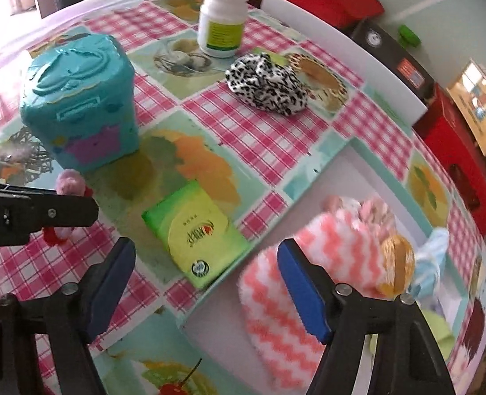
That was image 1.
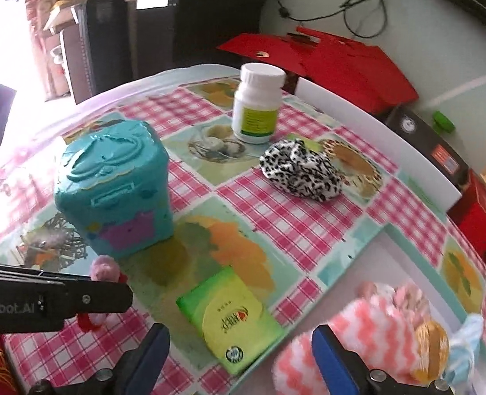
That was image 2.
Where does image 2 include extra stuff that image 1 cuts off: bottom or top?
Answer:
top
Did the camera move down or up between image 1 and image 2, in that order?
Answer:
up
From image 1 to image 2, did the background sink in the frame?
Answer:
yes
